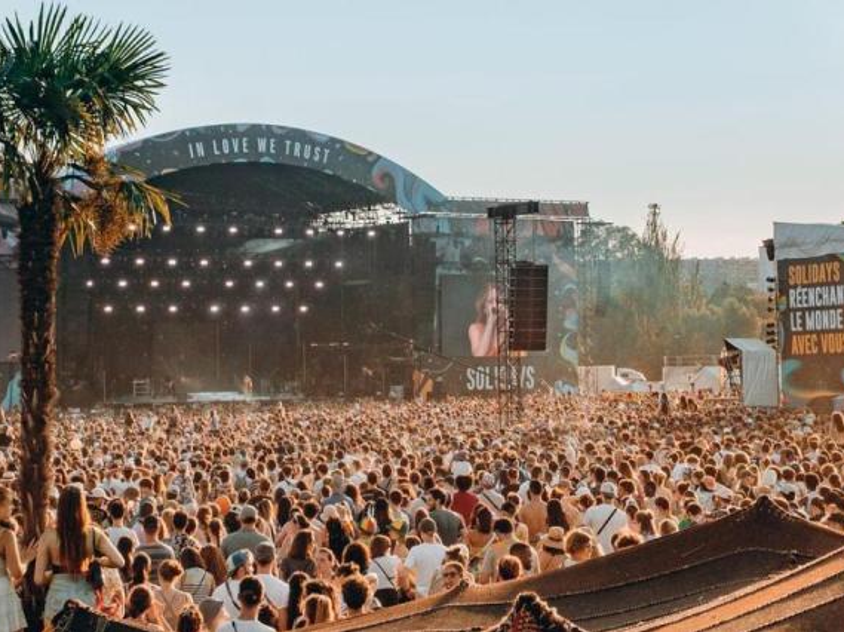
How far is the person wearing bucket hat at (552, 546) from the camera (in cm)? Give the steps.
Opposite edges: (550, 527), (553, 570)
Physical size: about 26.7 cm
Apparent size = sqrt((553 - 550)^2 + (570 - 527)^2) = 43 px
Focal length: about 1270 px
Distance = focal length * physical size / apparent size = 1270 * 26.7 / 43 = 788.6 cm
